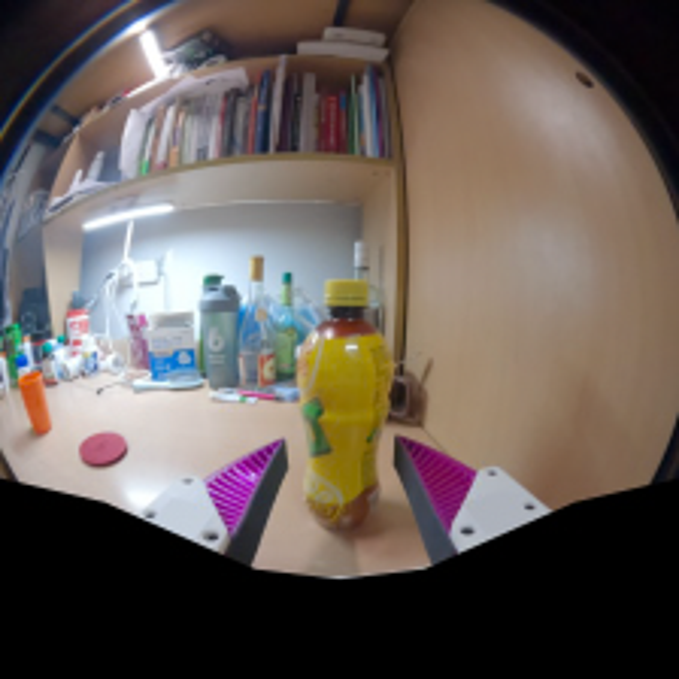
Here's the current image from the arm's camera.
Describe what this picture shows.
A gripper with purple-lined fingers is open around a yellow-labelled drink bottle on a wooden desk, with other bottles and clutter behind it and a shelf of books above.

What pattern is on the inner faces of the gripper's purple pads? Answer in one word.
Ridges

What is the depth value of the point at <262, 380>? Tell me briefly.
Maybe 52.0 cm.

How far away from the viewer does the point at <434, 180> sit? Tell me briefly.
Somewhere near 33.6 cm.

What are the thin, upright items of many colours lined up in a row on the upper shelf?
Books

